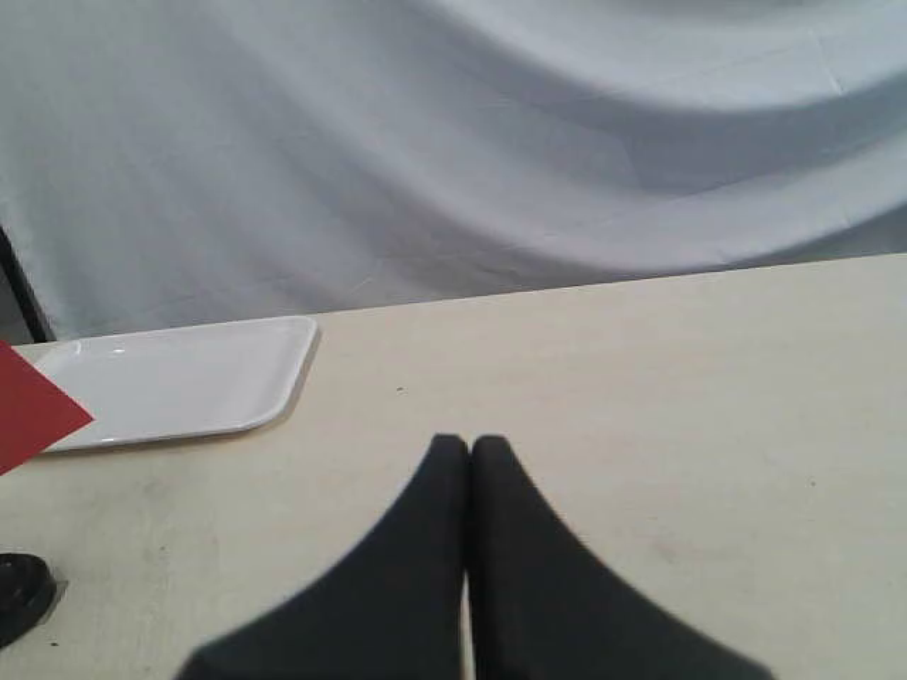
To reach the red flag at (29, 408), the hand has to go left.
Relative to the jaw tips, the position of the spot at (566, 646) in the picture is lower.
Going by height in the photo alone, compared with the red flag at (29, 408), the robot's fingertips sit lower.
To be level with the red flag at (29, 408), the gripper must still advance 223 millimeters.
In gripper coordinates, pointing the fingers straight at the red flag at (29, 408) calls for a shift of 215 millimeters to the left and 99 millimeters down.
